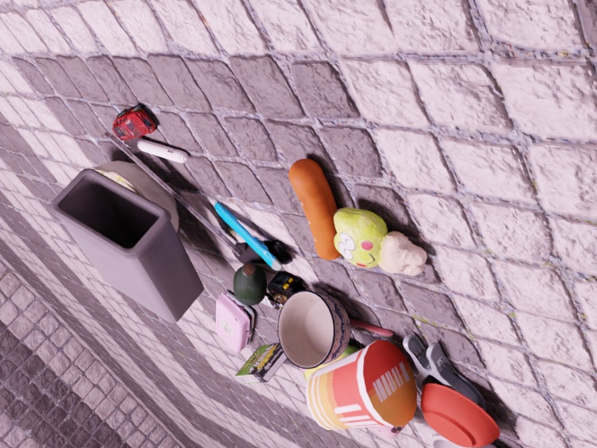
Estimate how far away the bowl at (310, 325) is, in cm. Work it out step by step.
Opposite edges: (310, 290), (310, 369)
Actual size ≈ 11.6 cm
Apparent size = 369 − 290 = 79 px
Focal length ≈ 780 px
Depth = focal length × actual size ÷ apparent size = 780 × 11.6 ÷ 79 = 114.5 cm
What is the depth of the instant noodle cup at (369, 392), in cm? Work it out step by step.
Opposite edges: (306, 388), (417, 388)
Actual size ≈ 16.3 cm
Apparent size = 417 − 306 = 111 px
Depth = focal length × actual size ÷ apparent size = 780 × 16.3 ÷ 111 = 114.5 cm
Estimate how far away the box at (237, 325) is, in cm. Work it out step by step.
Opposite edges: (232, 293), (232, 351)
Actual size ≈ 11.4 cm
Apparent size = 351 − 293 = 58 px
Depth = focal length × actual size ÷ apparent size = 780 × 11.4 ÷ 58 = 153.3 cm
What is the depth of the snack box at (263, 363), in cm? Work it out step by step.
Opposite edges: (278, 343), (243, 383)
Actual size ≈ 10.3 cm
Apparent size = √((278 − 243)² + (383 − 343)²) = 53 px
Depth = focal length × actual size ÷ apparent size = 780 × 10.3 ÷ 53 = 151.6 cm
